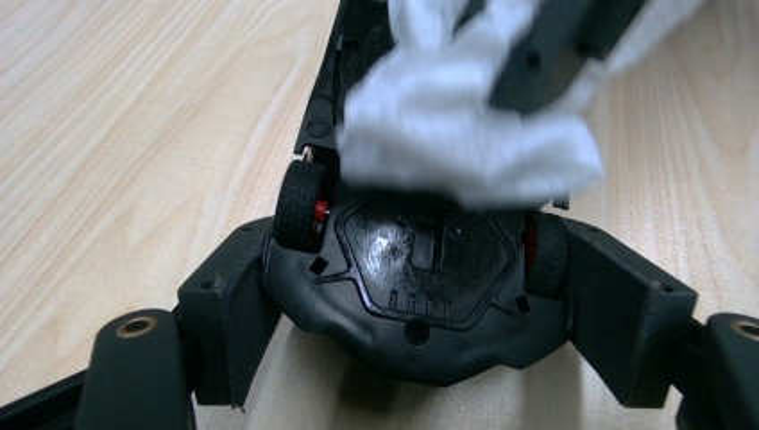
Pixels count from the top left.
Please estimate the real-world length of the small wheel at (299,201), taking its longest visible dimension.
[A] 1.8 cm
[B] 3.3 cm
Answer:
A
